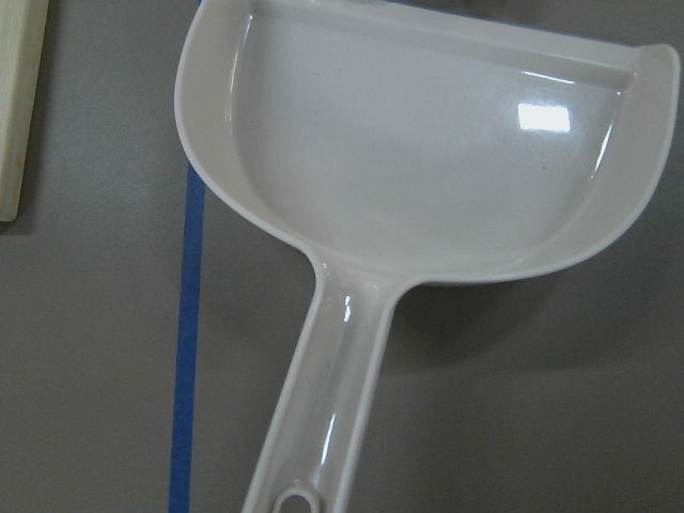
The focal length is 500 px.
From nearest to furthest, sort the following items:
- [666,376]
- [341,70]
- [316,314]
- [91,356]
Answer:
[316,314], [666,376], [91,356], [341,70]

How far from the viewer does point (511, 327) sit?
0.789 ft

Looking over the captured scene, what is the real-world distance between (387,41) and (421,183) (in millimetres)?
84

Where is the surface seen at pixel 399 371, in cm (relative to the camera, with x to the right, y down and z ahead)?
(2.7, 5.4, 24.0)

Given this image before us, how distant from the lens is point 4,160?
0.261 m

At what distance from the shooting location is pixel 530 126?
0.849ft

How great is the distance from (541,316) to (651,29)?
6.68 inches

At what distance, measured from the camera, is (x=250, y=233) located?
0.259 m

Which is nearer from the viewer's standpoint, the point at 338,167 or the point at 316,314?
the point at 316,314

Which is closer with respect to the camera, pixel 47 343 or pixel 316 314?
pixel 316 314

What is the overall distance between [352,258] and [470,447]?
10.4 centimetres

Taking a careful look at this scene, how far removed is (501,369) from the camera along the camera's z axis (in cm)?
23.7

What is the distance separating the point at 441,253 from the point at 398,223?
2.7cm

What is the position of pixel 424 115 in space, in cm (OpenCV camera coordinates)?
(4.4, -7.6, 26.4)

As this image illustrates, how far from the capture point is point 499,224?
24.9 cm

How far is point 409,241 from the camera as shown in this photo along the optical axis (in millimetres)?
250

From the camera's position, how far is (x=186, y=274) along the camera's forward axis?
0.842 ft

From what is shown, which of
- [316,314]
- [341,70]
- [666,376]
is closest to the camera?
[316,314]

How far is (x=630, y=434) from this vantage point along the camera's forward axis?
22.7 centimetres

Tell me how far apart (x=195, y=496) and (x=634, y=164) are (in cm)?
26.0

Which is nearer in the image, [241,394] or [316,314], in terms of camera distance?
[316,314]

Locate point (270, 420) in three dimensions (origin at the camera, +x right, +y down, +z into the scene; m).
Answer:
(-0.034, 0.078, 0.239)

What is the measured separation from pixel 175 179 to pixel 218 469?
15.0cm
